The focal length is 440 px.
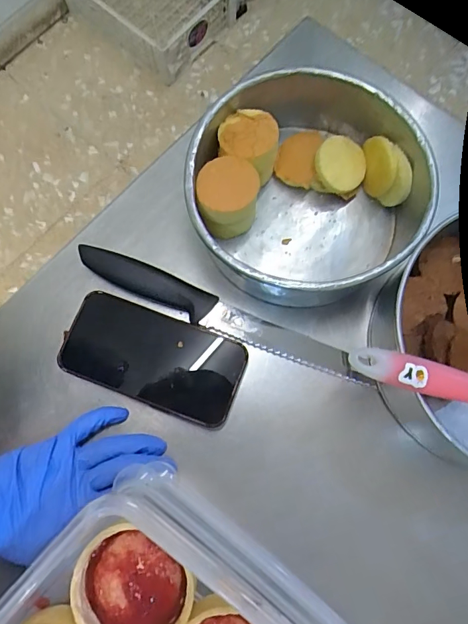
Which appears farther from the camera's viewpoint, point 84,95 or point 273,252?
point 84,95

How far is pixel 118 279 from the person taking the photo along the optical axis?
0.388 metres

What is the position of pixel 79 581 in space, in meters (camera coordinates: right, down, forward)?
(-0.086, 0.149, 0.242)

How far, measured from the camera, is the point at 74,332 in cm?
36.2

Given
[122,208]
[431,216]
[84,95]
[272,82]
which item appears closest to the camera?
[431,216]

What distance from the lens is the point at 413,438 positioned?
0.356 meters

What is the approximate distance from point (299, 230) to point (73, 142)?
110.0 centimetres

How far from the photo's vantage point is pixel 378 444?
1.171 feet

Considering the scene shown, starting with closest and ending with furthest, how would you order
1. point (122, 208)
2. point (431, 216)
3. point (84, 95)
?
point (431, 216), point (122, 208), point (84, 95)

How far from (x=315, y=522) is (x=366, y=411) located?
98 mm

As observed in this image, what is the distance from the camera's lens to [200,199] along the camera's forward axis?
33.9cm

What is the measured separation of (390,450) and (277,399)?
0.099 metres

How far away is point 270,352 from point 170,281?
0.106 m

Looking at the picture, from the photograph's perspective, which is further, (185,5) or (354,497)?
(185,5)

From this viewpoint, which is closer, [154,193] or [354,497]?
[354,497]

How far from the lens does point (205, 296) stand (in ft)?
1.243

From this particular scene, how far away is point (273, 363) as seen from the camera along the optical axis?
1.218ft

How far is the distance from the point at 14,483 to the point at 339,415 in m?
0.256

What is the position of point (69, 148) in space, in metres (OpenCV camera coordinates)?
(-0.470, -0.468, 1.248)

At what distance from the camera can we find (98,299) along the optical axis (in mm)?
374

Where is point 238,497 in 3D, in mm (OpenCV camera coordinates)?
(4, 147, 347)

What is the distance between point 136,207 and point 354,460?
0.959 ft

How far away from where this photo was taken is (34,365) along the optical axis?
0.374m
